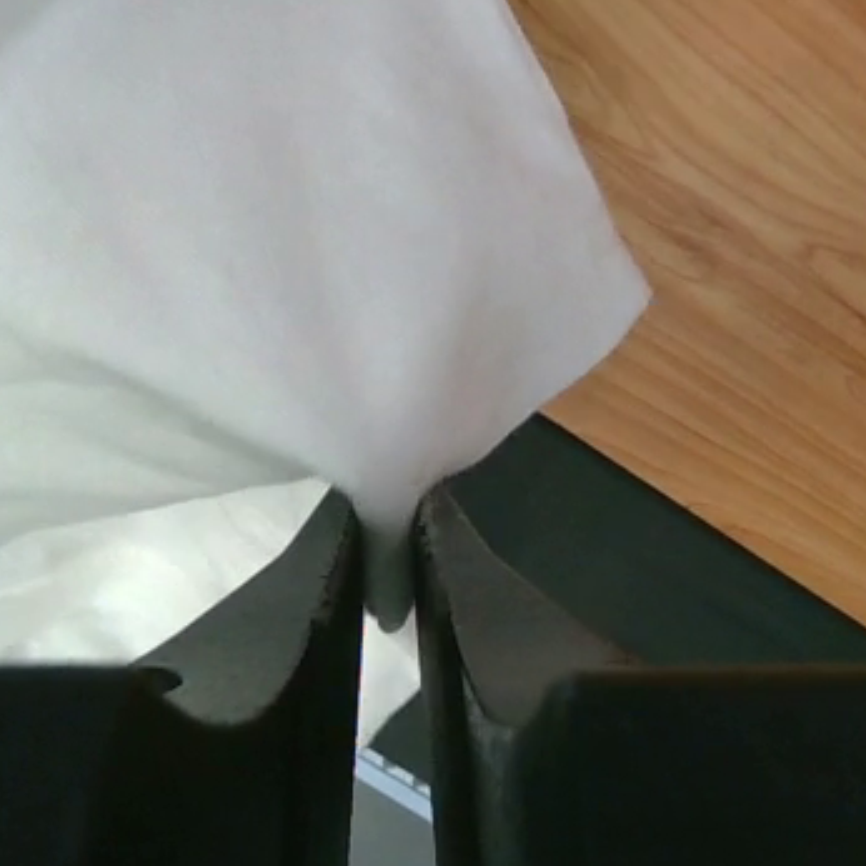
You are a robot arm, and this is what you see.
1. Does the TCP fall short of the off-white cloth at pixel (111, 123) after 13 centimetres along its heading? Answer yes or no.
No
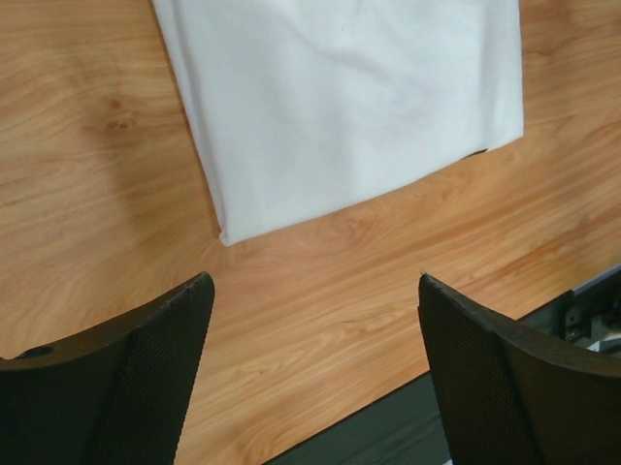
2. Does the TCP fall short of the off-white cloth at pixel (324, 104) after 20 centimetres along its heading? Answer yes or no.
No
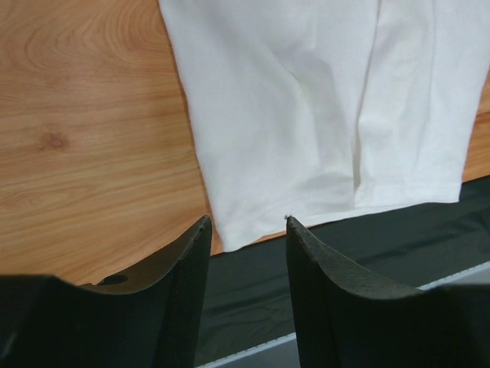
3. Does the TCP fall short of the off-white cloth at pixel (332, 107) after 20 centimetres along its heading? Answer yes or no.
No
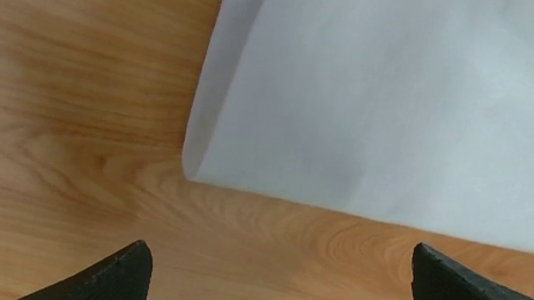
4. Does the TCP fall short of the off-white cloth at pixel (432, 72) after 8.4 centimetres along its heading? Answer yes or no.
No
